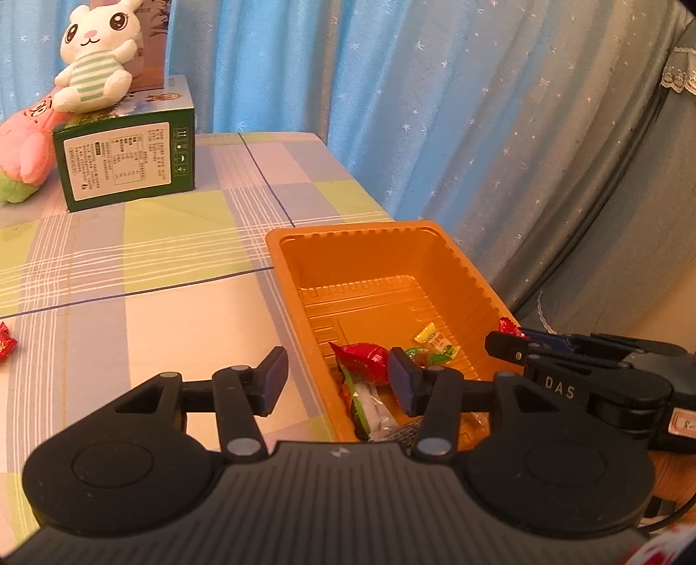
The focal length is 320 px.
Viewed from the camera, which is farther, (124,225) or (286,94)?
(286,94)

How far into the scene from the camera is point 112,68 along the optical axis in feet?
0.908

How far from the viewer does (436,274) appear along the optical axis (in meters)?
0.383

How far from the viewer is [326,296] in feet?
1.171

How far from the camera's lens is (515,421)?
0.208ft

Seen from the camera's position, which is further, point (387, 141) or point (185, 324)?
point (387, 141)

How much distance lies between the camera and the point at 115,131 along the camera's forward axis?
31.5 cm

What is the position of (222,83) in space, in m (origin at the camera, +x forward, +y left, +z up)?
(0.606, 0.263, 0.432)

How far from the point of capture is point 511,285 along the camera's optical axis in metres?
1.269

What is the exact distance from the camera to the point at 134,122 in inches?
12.72

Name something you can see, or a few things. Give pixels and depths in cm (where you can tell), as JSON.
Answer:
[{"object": "green-and-white packet", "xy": [366, 409], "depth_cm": 24.5}, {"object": "pink plush", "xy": [22, 148]}, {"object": "yellow-green candy", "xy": [435, 343], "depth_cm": 32.6}, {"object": "loose red candy", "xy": [5, 343]}, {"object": "green carton", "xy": [126, 161], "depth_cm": 35.1}, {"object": "white plush rabbit", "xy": [96, 57]}]

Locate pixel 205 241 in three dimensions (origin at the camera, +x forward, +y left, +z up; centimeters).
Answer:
(37.1, 16.4, 4.1)

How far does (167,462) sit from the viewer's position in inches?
1.97

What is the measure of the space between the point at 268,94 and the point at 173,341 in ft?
2.120

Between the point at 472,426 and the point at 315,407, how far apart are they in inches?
6.07

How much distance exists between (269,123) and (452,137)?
19.51 inches

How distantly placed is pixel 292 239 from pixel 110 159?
0.937ft

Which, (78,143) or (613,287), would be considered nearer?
(78,143)
